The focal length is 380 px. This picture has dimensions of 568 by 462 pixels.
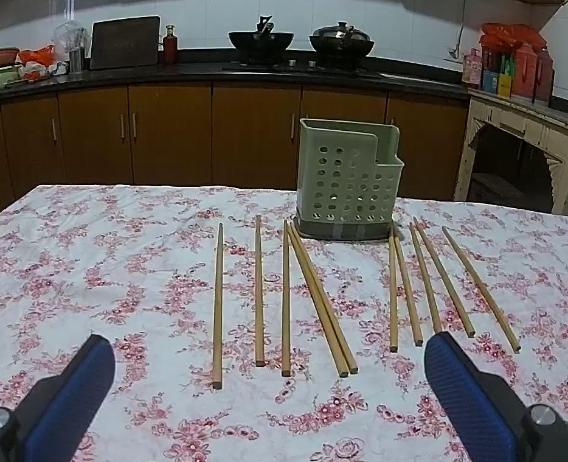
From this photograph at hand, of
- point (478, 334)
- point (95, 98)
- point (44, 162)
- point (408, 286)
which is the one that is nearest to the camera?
point (478, 334)

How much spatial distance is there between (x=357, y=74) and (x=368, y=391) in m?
1.61

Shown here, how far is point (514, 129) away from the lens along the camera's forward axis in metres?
1.15

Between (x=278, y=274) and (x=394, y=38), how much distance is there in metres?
1.99

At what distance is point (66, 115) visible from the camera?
4.839ft

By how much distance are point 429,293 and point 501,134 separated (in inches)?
61.67

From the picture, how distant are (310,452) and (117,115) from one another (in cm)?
163.1

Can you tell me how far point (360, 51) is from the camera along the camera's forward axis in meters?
1.62

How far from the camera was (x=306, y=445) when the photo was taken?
0.728 ft

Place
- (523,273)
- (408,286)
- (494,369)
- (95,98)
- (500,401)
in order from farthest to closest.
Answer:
(95,98) → (523,273) → (408,286) → (494,369) → (500,401)

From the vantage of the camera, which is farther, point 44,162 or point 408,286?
point 44,162

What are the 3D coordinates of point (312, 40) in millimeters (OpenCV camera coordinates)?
(143, -928, 1656)

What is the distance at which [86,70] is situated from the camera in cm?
182.7

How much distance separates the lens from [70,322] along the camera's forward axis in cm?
30.3

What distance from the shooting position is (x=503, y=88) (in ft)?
5.89

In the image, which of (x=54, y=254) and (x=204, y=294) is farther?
(x=54, y=254)

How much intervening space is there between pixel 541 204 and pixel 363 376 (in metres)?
1.32

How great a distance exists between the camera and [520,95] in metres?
1.69

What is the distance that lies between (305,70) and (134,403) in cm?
160.7

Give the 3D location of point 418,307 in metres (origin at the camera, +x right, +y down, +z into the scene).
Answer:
(0.140, 0.079, 0.366)

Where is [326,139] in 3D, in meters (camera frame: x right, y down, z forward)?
(0.049, -0.106, 0.423)

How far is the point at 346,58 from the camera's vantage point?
165.0 centimetres

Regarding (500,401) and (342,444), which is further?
(342,444)
